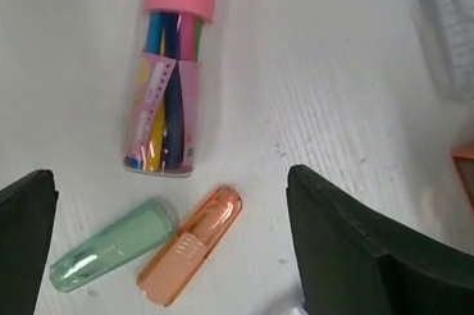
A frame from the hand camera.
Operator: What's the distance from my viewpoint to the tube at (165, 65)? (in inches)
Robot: 11.4 in.
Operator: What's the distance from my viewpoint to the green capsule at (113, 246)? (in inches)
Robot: 12.4 in.
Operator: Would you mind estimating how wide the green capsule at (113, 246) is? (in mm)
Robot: 25 mm.
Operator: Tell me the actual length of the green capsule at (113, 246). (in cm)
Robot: 8.9 cm.
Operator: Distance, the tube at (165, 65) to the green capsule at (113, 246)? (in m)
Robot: 0.117 m.
